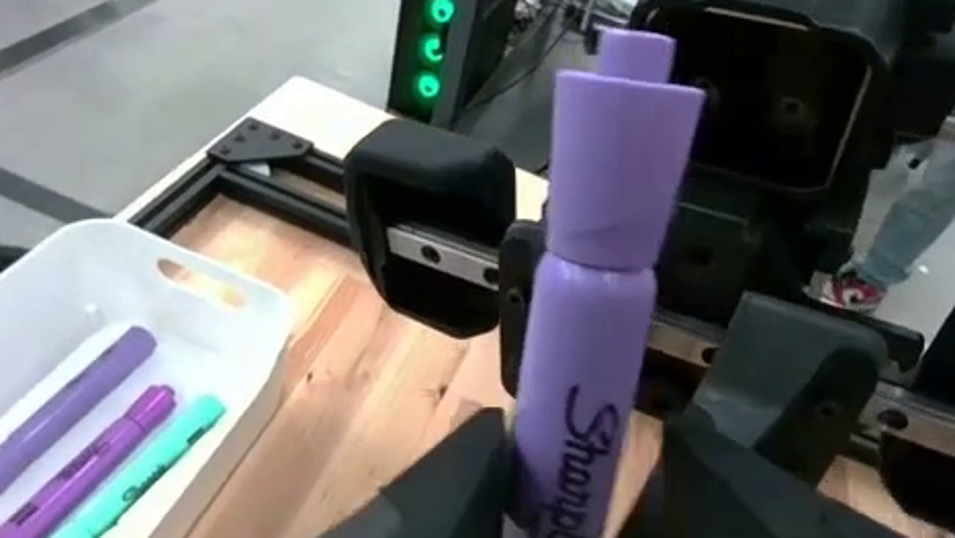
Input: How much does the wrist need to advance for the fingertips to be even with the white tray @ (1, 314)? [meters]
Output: Approximately 0.219m.
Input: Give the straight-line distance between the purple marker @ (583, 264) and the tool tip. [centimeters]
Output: 3.7cm away.
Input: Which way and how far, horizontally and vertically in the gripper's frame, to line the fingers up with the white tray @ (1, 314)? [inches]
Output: Move 11.2in to the left and 2.0in down.
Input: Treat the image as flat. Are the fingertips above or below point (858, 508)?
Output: In the image, the fingertips are above point (858, 508).
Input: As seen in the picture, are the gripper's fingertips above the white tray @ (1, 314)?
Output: No.
